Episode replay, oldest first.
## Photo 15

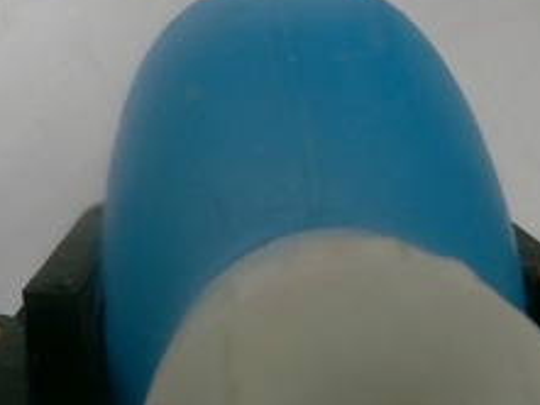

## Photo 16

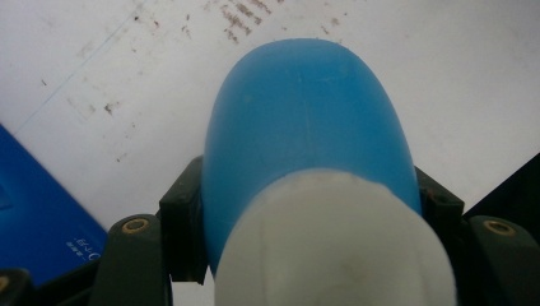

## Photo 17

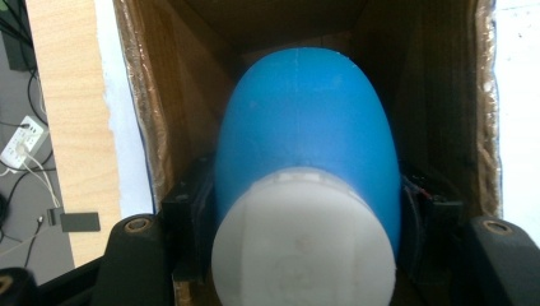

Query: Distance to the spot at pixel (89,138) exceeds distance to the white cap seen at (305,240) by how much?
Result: 22.8 cm, approximately.
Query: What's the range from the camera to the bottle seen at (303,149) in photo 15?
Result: 7.1 cm from the camera.
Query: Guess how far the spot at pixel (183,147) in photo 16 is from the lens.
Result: Its depth is about 22.7 cm.
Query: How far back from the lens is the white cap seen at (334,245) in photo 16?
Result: Maybe 5.3 cm.
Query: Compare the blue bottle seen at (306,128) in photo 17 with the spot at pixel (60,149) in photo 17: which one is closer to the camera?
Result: The blue bottle seen at (306,128) in photo 17, by the look of it.
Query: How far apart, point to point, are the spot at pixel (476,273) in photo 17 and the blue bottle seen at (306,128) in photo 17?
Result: It comes to 4.9 cm.
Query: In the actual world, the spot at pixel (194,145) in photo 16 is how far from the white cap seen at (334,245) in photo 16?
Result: Estimated: 19.1 cm.
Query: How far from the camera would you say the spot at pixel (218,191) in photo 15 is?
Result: Looks like 7.0 cm.
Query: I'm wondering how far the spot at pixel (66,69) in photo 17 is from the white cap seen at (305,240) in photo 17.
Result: Around 32.7 cm.
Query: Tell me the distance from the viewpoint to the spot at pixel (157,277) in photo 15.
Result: The depth is 7.1 cm.
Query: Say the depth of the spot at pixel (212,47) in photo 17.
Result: The depth is 13.5 cm.
